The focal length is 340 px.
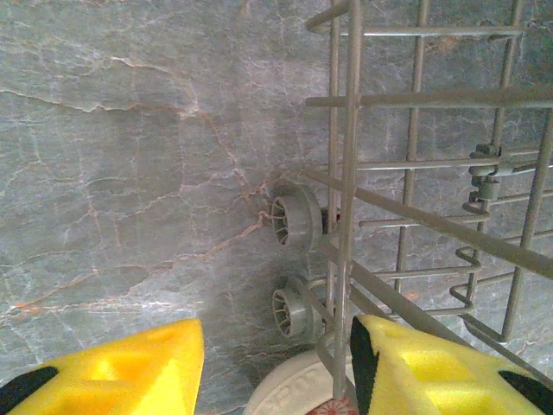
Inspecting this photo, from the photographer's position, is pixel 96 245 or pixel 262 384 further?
pixel 262 384

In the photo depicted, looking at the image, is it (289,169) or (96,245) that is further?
(289,169)

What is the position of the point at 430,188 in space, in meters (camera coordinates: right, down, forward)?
(0.105, -0.013, 0.224)

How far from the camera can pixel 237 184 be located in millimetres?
180

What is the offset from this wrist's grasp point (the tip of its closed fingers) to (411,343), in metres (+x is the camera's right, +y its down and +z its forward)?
(0.029, -0.006, -0.021)

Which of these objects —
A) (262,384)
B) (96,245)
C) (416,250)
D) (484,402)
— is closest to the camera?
(484,402)

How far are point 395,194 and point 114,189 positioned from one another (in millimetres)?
163

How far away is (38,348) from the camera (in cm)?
16.8

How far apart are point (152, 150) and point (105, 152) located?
0.068 ft

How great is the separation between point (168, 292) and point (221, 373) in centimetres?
6.5

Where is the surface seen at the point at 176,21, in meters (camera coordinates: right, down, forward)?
(-0.043, -0.084, 0.152)

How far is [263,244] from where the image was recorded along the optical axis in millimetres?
194

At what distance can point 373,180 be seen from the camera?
0.684 feet

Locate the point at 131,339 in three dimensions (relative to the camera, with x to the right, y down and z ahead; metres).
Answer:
(-0.032, 0.030, 0.078)

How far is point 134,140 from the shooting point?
159 mm

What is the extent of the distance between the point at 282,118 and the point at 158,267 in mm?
102

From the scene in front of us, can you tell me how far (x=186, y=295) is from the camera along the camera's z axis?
0.613 feet

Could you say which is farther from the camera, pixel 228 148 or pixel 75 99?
pixel 228 148

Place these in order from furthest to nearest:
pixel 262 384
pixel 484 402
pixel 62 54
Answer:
pixel 262 384 → pixel 62 54 → pixel 484 402

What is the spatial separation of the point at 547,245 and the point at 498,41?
176mm

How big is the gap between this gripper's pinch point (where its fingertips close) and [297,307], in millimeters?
82

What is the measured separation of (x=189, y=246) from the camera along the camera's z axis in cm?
18.1

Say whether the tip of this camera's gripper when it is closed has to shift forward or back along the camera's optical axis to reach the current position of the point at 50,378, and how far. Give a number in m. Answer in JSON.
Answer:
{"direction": "back", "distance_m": 0.031}

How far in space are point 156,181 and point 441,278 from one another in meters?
0.21

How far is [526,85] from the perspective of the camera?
23.0 centimetres

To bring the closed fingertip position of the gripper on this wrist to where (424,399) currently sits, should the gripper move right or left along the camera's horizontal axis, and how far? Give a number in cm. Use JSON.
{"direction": "right", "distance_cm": 2.3}

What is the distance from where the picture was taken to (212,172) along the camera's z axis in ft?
0.57
